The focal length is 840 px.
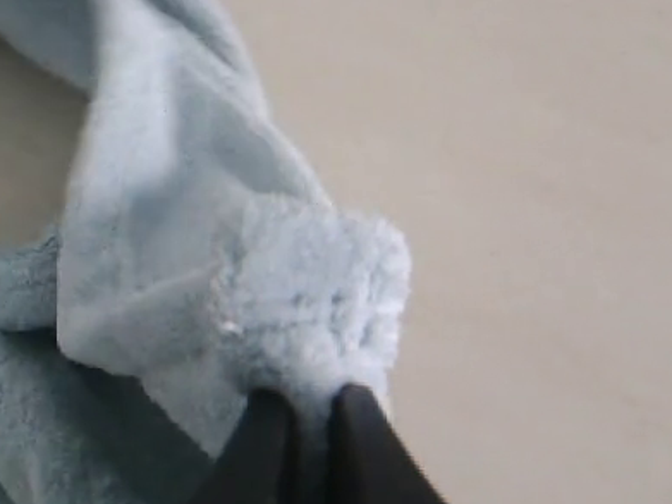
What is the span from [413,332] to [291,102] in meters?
0.115

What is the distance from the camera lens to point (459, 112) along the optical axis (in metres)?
0.383

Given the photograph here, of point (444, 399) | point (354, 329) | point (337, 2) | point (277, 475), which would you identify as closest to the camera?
point (277, 475)

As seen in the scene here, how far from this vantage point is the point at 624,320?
35.6 centimetres

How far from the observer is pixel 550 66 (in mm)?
402

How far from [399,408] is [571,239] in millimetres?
108

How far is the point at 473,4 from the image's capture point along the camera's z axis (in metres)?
0.408

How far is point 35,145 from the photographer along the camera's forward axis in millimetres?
341

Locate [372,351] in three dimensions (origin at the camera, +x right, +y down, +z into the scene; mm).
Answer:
(5, 14, 118)

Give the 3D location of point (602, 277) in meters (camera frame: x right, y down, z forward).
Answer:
(0.112, 0.011, 0.361)

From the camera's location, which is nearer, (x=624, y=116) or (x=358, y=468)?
(x=358, y=468)

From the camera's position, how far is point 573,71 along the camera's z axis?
40.3cm

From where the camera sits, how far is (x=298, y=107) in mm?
369

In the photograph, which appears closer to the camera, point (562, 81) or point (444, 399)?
point (444, 399)

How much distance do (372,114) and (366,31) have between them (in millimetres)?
45

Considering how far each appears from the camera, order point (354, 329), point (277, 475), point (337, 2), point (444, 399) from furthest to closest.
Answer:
point (337, 2) → point (444, 399) → point (354, 329) → point (277, 475)

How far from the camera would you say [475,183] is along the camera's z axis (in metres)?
0.369

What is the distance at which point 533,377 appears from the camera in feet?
1.107

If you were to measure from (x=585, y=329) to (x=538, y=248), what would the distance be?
3.8 cm

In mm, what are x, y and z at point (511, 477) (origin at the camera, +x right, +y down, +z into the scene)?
(65, 84, 322)

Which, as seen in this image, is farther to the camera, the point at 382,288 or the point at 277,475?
the point at 382,288

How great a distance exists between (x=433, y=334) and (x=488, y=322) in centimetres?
2.4
